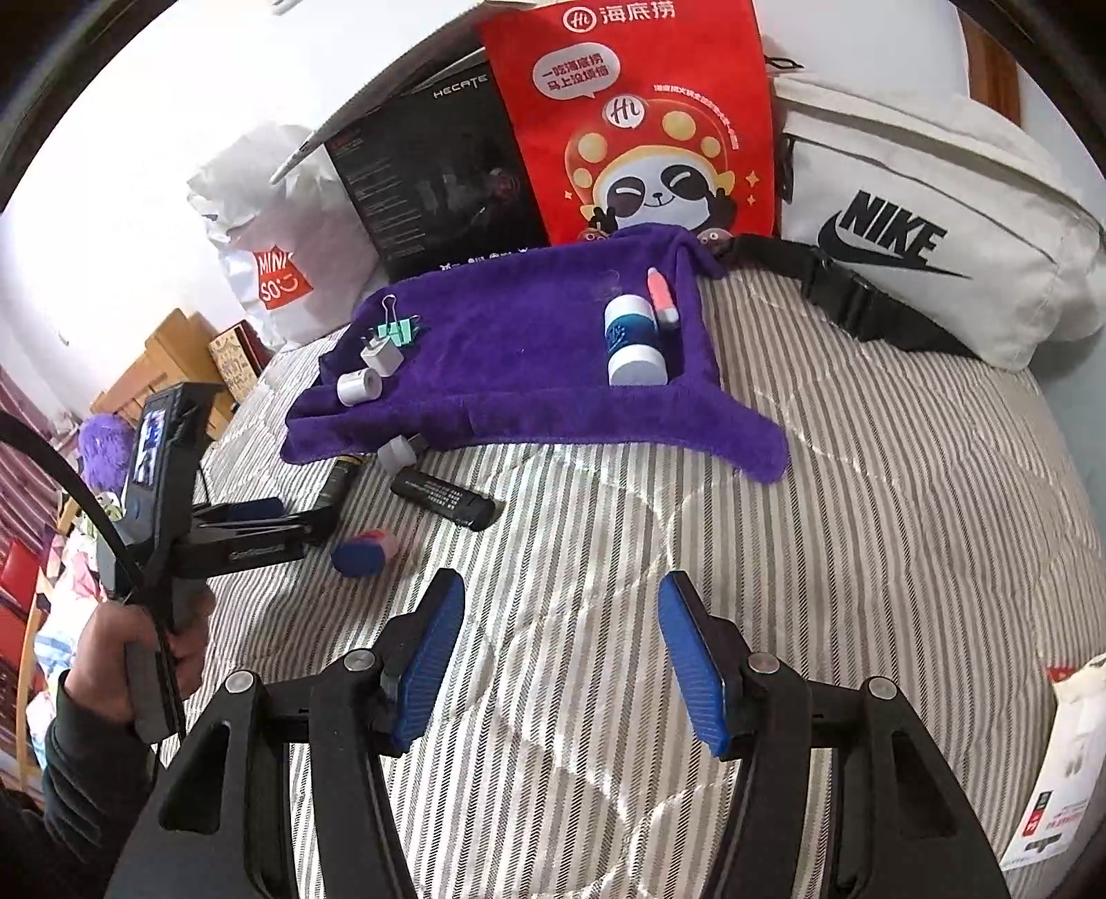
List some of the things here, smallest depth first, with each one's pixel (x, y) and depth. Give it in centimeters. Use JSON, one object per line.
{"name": "blue and pink eraser", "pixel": [367, 554], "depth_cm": 23.0}
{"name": "white plastic cap", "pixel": [641, 365], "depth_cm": 23.9}
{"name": "pink pen", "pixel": [666, 314], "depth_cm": 29.3}
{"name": "purple towel", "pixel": [509, 348], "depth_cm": 33.4}
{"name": "black box", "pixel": [436, 177], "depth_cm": 34.8}
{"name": "white plastic bag", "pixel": [296, 253], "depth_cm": 35.5}
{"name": "green binder clip", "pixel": [402, 332], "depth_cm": 37.9}

